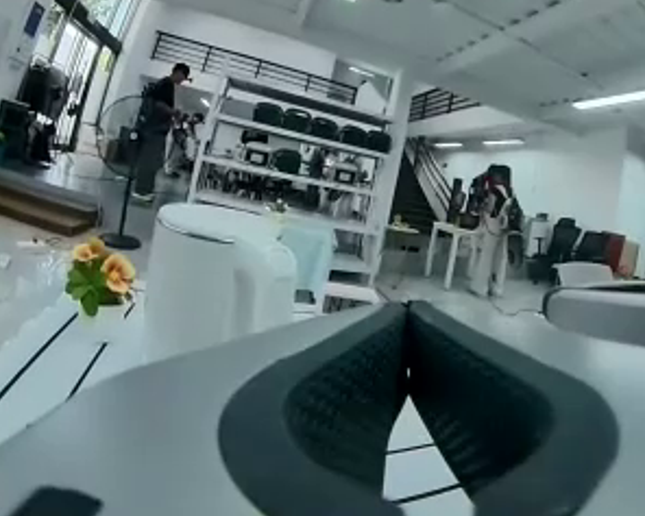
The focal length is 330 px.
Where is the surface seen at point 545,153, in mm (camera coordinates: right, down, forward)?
(3461, -1472, 4162)

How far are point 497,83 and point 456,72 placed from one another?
64.4 centimetres

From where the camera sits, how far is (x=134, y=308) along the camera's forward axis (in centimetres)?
64.7

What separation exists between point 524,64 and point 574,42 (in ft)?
2.55

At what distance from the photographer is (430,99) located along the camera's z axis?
4.90 metres

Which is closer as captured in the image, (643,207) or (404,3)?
(404,3)

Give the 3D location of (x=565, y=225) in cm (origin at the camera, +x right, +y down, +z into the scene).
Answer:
(355.6, -28.2, 406.9)

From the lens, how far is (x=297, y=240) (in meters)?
2.53

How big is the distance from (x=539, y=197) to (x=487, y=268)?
1844mm

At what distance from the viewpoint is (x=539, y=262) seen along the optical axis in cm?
442.4

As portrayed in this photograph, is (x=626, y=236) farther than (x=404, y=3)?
Yes

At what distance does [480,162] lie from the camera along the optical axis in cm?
486.6

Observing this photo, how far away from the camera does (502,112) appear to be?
3.69 metres

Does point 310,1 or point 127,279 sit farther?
point 310,1

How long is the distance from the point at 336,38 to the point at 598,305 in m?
3.97

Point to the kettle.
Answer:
(218,275)

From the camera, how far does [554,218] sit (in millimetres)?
4181

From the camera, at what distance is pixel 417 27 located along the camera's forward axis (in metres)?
2.70
